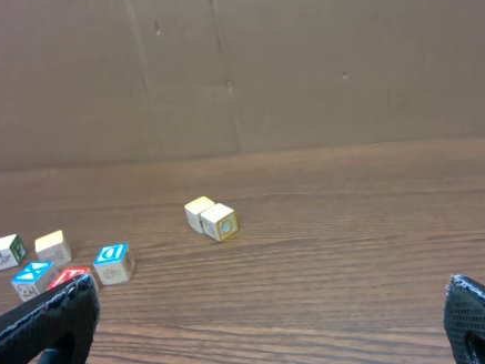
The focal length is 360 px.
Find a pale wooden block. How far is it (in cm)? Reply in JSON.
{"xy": [219, 218], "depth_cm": 42.4}
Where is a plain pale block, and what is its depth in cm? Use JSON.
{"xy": [3, 252], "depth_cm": 43.3}
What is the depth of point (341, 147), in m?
0.627
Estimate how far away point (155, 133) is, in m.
0.672
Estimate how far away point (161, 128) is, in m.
0.666
